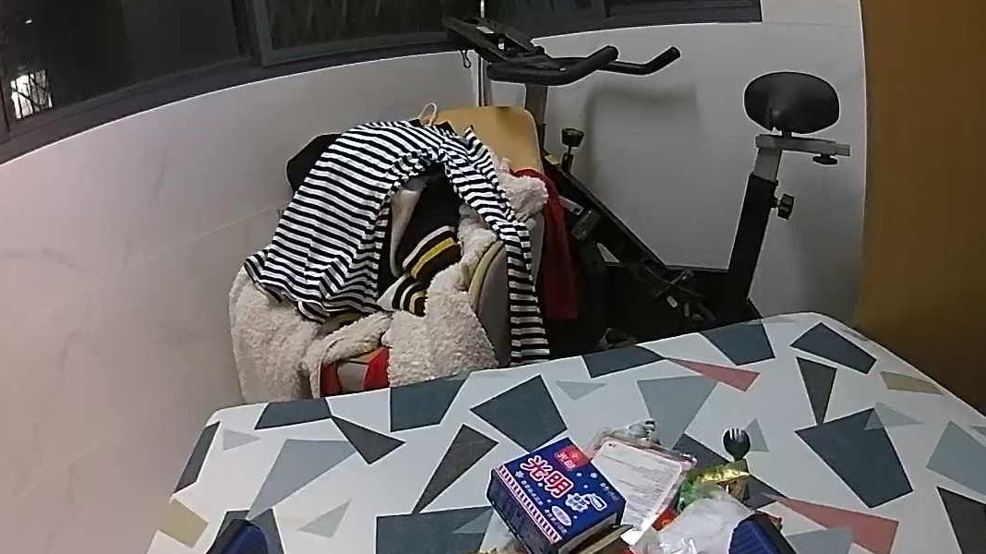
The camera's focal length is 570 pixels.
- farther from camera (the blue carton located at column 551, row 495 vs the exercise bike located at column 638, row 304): The exercise bike.
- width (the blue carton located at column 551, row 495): 86 millimeters.
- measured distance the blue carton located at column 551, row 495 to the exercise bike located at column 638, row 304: 973 millimeters.
